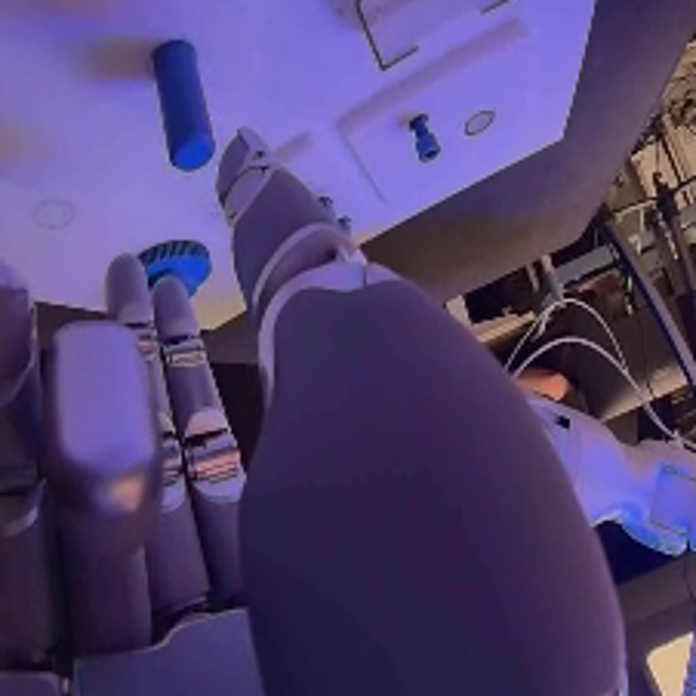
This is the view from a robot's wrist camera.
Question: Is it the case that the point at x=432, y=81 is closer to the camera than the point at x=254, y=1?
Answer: no

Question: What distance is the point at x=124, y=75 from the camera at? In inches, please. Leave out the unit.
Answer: 5

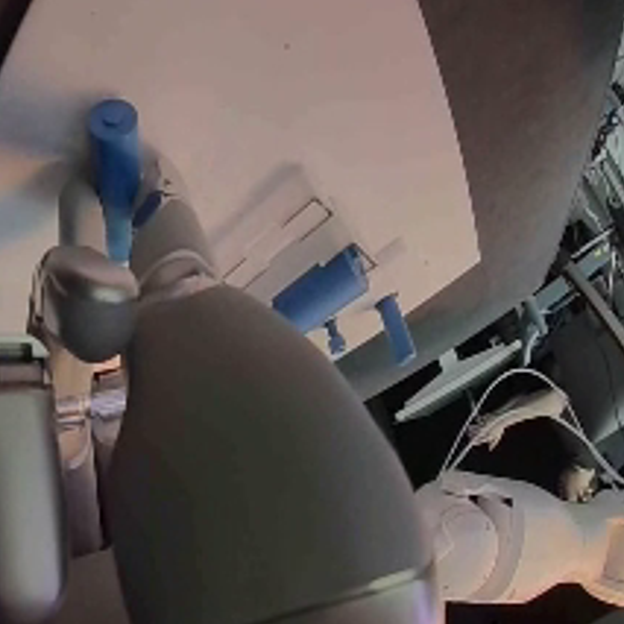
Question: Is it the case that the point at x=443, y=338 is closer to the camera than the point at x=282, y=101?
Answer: no

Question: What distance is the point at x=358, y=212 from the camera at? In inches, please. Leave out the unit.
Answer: 8

